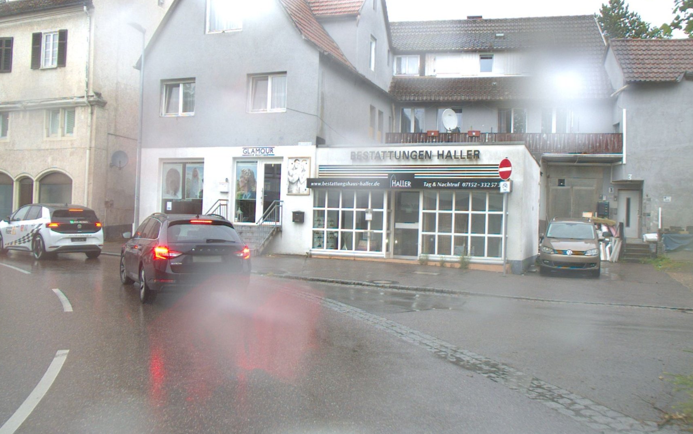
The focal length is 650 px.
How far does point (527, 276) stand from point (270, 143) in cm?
1005

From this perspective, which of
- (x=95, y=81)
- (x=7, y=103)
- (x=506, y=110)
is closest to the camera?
(x=95, y=81)

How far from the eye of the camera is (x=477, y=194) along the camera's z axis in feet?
68.5

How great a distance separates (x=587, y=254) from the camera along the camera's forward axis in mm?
19441

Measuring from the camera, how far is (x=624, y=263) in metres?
25.0

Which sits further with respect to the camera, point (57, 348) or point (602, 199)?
point (602, 199)

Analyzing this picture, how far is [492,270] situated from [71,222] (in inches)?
484

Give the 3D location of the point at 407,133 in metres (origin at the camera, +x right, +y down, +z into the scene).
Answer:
(2.84, -3.72, 30.39)

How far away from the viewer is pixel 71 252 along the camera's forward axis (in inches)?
738

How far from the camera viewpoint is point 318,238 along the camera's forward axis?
2243 centimetres

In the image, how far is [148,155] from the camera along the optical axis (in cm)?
2565

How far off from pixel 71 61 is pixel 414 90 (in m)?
15.2

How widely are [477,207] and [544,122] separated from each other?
1162 cm

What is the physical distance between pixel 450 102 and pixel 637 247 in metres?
10.5

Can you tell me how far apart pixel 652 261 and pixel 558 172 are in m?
6.30

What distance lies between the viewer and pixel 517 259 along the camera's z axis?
19981 millimetres

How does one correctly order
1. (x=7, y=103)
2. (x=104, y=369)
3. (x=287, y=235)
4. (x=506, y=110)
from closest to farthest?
(x=104, y=369) < (x=287, y=235) < (x=7, y=103) < (x=506, y=110)

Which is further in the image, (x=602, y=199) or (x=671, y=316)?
(x=602, y=199)

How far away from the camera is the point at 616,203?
29.3m

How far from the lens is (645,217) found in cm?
2791

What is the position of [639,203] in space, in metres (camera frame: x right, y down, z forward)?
(13.32, -0.58, 29.31)

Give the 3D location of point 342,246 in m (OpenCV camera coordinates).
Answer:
(-0.14, 0.93, 21.86)

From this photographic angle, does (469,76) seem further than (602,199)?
Yes
